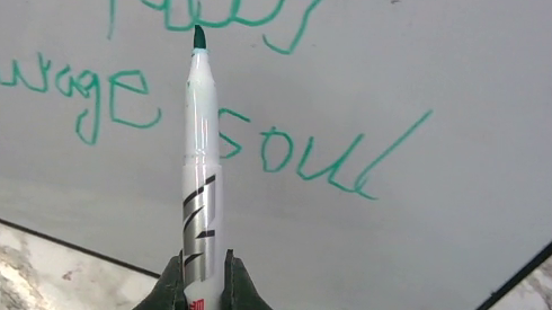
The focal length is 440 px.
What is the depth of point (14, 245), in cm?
37.9
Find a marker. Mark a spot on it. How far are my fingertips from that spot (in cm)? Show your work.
Where the fingertips would meet: pixel (211, 269), depth: about 14.9 cm
Marker: pixel (202, 254), depth: about 10.6 cm
Ahead = object depth - fingertip depth = 10.6 - 14.9 = -4.3 cm
Right of the fingertips: about 0.0 cm
Down from the fingertips: about -0.9 cm
Distance = sqrt(ahead^2 + right^2 + down^2) = sqrt((-4.3)^2 + 0.0^2 + (-0.9)^2) = 4.4 cm
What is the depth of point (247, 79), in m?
0.206
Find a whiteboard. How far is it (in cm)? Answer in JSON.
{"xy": [400, 76], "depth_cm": 18.4}
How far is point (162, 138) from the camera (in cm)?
25.1
